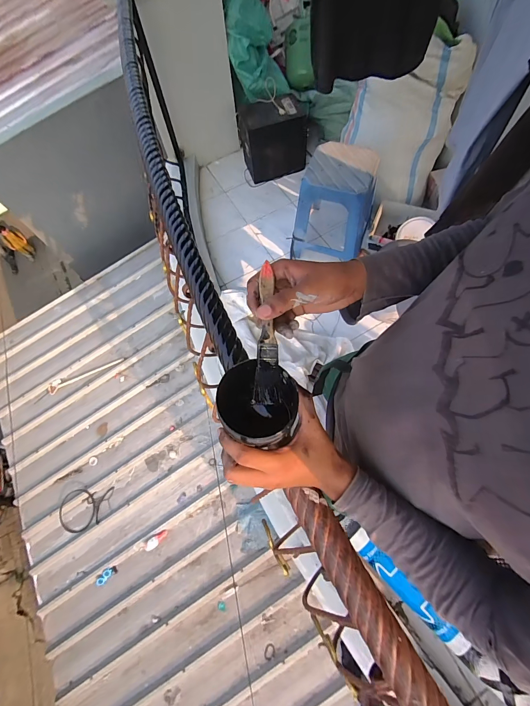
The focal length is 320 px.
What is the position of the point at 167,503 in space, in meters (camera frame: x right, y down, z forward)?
(-0.679, 1.043, 2.303)

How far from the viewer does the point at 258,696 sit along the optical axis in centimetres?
185.4

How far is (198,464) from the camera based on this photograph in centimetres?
233.6

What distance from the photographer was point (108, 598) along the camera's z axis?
2.151 meters

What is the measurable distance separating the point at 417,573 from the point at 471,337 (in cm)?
26.3

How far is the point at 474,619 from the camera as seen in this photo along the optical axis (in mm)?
323

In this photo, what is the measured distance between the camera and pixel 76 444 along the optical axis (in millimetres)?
2526

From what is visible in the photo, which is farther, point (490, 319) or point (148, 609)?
point (148, 609)

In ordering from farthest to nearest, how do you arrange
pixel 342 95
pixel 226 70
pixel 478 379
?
pixel 342 95 → pixel 226 70 → pixel 478 379

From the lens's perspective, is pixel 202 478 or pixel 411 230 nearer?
pixel 411 230

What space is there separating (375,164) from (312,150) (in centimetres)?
86.5

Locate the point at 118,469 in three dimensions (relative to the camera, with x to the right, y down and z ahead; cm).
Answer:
(-107.8, 84.5, 240.8)

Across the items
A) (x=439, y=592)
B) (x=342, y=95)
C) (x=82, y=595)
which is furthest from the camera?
(x=82, y=595)

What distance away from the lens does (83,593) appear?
2193 mm

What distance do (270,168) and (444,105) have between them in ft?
2.971

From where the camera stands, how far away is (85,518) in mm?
2357

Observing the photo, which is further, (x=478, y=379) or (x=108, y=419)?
(x=108, y=419)

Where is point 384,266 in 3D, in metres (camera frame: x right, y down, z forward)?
(0.143, -0.105, 0.374)

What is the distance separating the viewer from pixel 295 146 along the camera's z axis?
5.828ft

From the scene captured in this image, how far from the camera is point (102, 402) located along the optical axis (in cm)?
260.1

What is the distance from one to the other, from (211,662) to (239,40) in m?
3.397

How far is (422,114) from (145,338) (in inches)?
92.54

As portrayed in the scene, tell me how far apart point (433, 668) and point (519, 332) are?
1.374 metres
